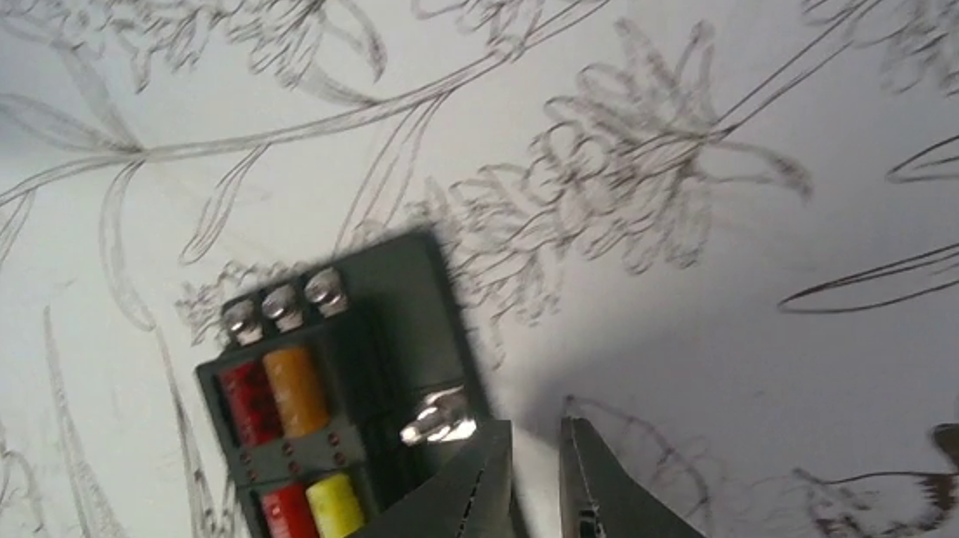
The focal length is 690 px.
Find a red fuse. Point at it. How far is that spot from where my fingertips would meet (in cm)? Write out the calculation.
Where the fingertips would meet: pixel (518, 437), depth ≈ 14.9 cm
Red fuse: pixel (247, 389), depth ≈ 15.6 cm
Ahead = object depth − fingertip depth = 15.6 − 14.9 = 0.7 cm
Right of the fingertips ≈ -6.2 cm
Down from the fingertips ≈ -1.0 cm
Distance = √(ahead² + right² + down²) = √(0.7² + (-6.2)² + (-1.0)²) = 6.3 cm
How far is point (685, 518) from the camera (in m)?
0.147
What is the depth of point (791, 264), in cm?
12.8
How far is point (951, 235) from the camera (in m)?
0.117
